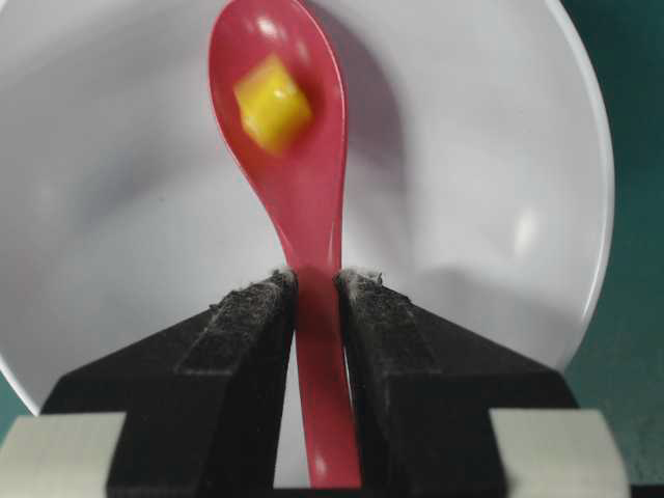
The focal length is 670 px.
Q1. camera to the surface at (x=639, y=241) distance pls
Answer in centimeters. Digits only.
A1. 20

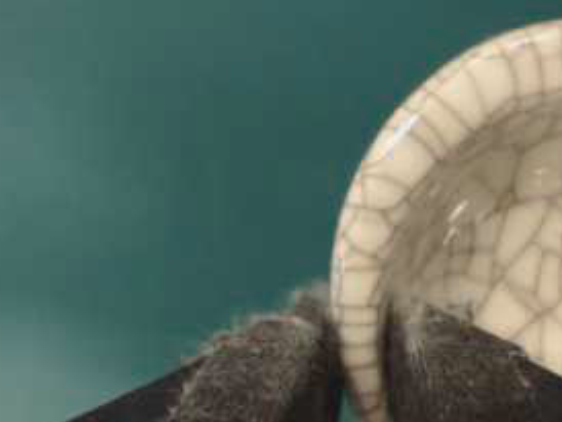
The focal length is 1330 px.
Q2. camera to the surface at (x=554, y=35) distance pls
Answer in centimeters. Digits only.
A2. 16

